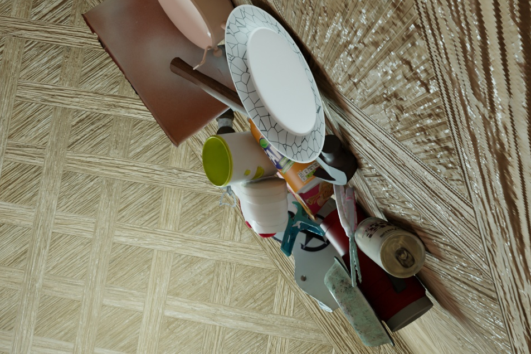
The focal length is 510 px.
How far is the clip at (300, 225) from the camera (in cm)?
88.1
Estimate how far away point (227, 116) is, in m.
1.011
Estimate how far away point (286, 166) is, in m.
0.737
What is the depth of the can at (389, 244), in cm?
64.8
